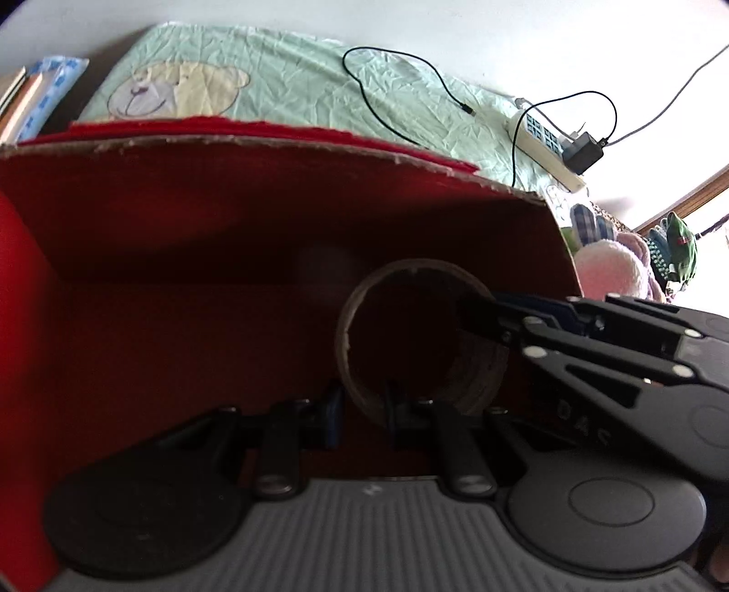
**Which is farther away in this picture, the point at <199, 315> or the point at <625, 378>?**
The point at <199, 315>.

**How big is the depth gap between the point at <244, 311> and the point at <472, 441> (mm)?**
131 millimetres.

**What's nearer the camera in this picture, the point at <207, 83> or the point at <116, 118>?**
The point at <116, 118>.

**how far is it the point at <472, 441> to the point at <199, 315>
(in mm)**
181 millimetres.

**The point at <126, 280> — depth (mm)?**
173 millimetres.

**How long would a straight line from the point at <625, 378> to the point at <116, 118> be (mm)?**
400 millimetres.

